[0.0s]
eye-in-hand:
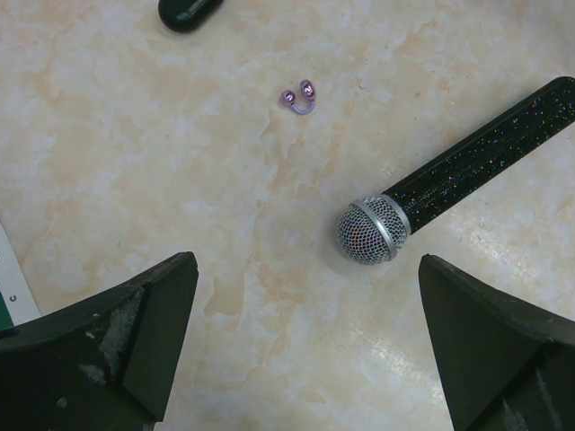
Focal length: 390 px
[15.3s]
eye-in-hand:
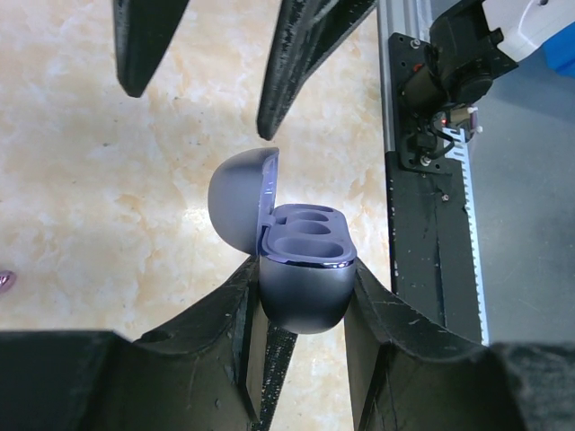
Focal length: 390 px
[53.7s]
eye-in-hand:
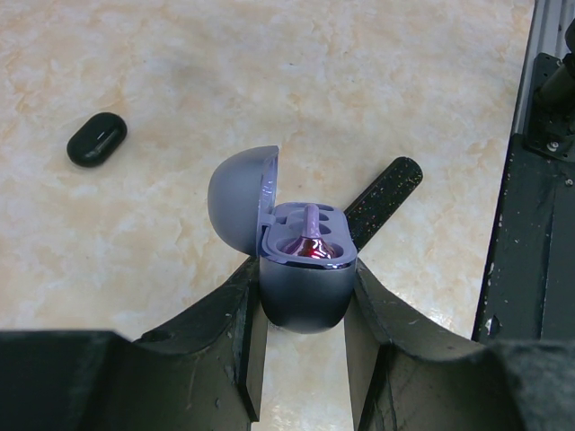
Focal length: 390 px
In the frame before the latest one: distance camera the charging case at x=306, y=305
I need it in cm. It's roughly 10.1 centimeters from the lens.
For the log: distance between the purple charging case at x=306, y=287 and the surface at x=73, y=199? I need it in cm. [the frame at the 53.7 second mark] Looks like 36.3 centimeters.
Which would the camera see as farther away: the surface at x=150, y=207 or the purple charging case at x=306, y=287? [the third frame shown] The surface at x=150, y=207, I'd say.
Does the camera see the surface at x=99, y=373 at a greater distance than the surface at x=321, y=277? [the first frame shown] No
